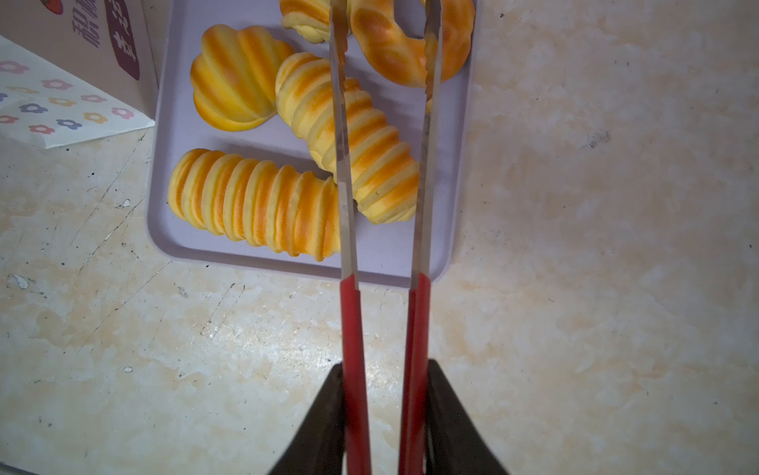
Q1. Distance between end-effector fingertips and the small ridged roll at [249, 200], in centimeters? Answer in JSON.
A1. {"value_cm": 16.0}

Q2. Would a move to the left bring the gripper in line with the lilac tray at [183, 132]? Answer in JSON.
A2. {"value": true}

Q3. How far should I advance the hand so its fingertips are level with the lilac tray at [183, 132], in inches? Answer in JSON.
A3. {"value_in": 7.7}

